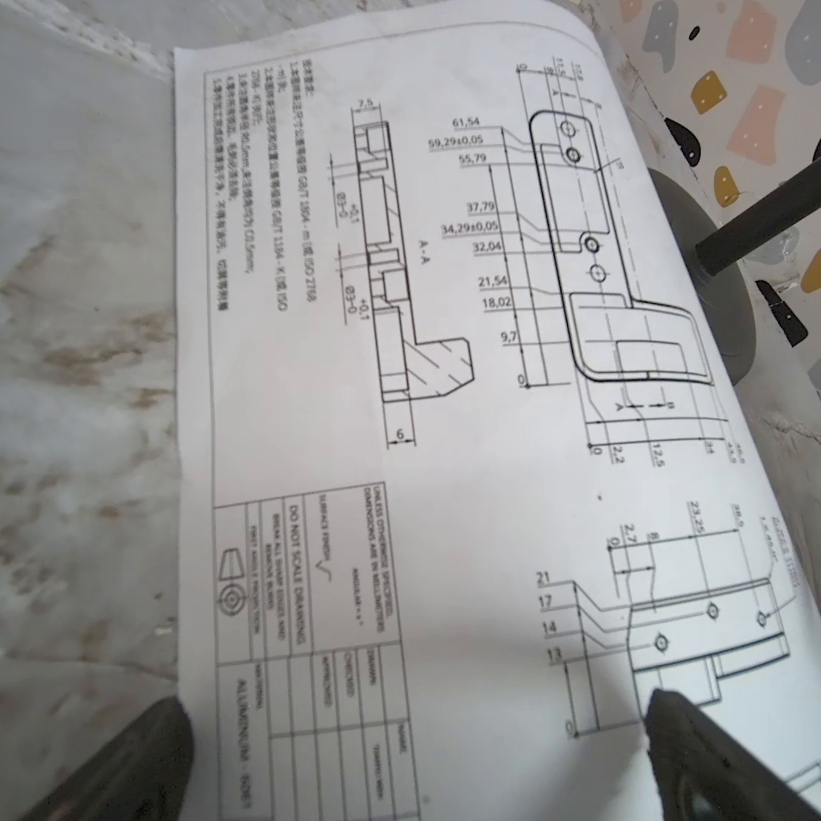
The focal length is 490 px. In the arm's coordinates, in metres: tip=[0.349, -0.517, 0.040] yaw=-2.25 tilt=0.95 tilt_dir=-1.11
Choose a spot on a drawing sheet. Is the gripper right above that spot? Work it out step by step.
Drawing sheet: at (485, 543)
Spot straight below the gripper: (382, 724)
Offset right in the image: about 0.018 m
Offset up in the image: about 0.035 m
Image right, in the arm's axes = (cos(yaw), sin(yaw)) = (cos(-2.25), sin(-2.25)) = (-0.628, -0.778)
Image up, in the arm's axes = (-sin(yaw), cos(yaw)) = (0.778, -0.628)
Move = offset right * image right + offset up * image up = 0.018 * (-0.628, -0.778) + 0.035 * (0.778, -0.628) = (0.016, -0.036) m
Goal = tip + move = (0.349, -0.517) + (0.016, -0.036) = (0.365, -0.553) m
Distance to move = sqrt(0.016^2 + (-0.036)^2) = 0.039 m
Lined up (within 0.02 m)? 0.039 >= 0.02, so no
